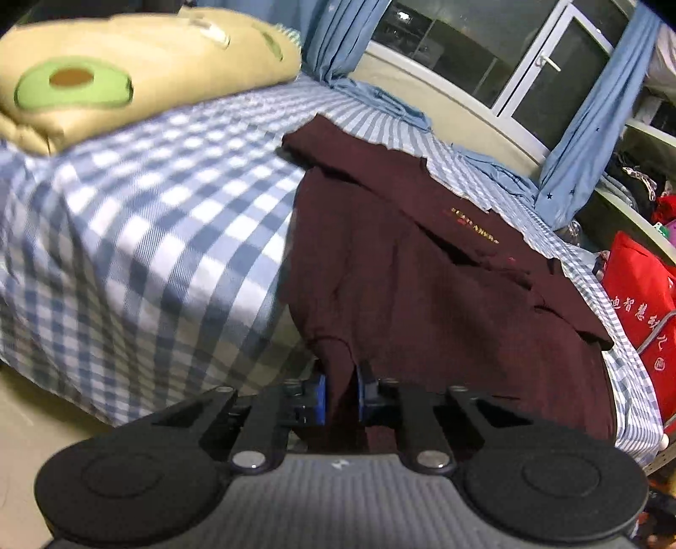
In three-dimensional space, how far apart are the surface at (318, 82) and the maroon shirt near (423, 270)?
1295 mm
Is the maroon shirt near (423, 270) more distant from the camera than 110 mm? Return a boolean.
true
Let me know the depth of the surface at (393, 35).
1206 mm
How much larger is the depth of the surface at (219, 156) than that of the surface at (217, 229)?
80 mm
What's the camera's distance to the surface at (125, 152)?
217 mm
